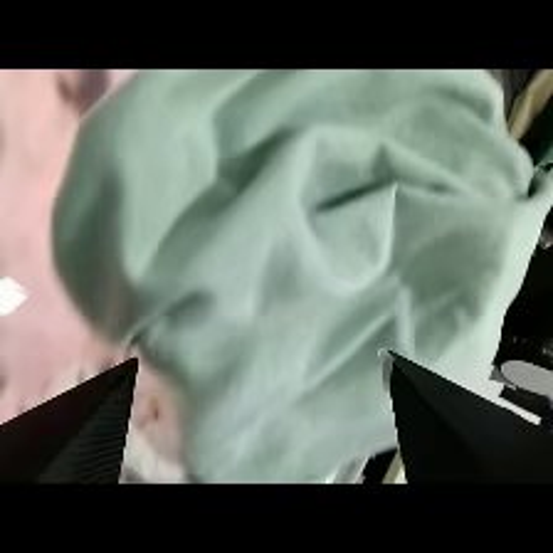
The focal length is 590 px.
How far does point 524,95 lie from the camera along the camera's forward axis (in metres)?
0.704

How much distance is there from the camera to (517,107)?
2.359ft
